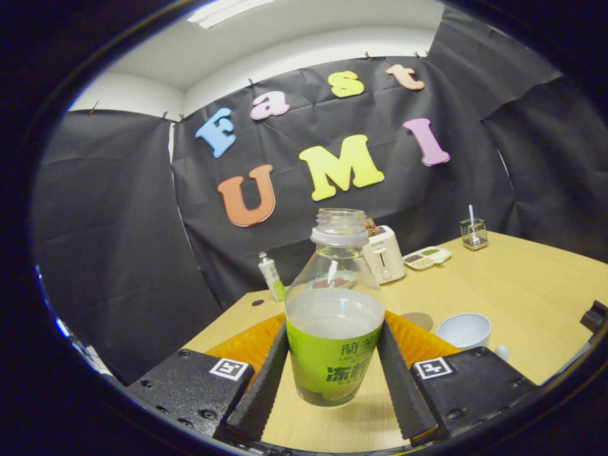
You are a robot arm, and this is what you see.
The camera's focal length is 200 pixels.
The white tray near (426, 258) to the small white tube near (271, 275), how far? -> approx 55.2 cm
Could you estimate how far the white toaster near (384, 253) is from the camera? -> 54.3 cm or so.
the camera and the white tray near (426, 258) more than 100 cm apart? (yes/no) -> No.
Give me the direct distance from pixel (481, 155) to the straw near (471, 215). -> approx 51.3 cm
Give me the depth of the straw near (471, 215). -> 54.7 cm.
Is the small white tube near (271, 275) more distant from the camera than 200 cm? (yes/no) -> No.
